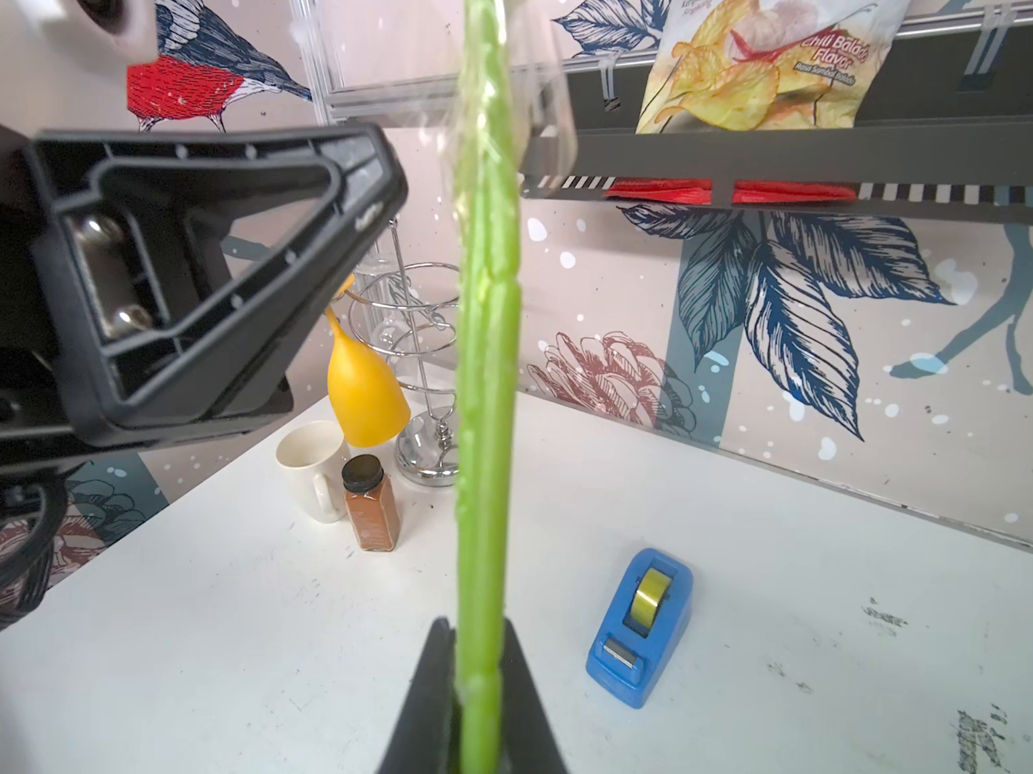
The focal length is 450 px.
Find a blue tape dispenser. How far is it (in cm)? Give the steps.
Position in the image: (646, 619)
Endpoints: (608, 690), (675, 561)
Size in pixels = sqrt((675 - 608)^2 + (690 - 561)^2) = 145 px
Real size: about 12.2 cm
Depth = focal length * real size / size in pixels = 450 * 12.2 / 145 = 37.9 cm
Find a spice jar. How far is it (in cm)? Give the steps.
Position in the image: (369, 494)
Endpoints: (359, 456), (382, 551)
Size in pixels = sqrt((382 - 359)^2 + (551 - 456)^2) = 98 px
Real size: about 11.0 cm
Depth = focal length * real size / size in pixels = 450 * 11.0 / 98 = 50.5 cm
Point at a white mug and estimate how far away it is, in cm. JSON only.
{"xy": [311, 471], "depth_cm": 50.2}
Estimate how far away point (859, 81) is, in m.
0.313
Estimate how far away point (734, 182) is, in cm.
35.0
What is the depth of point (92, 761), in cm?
38.4
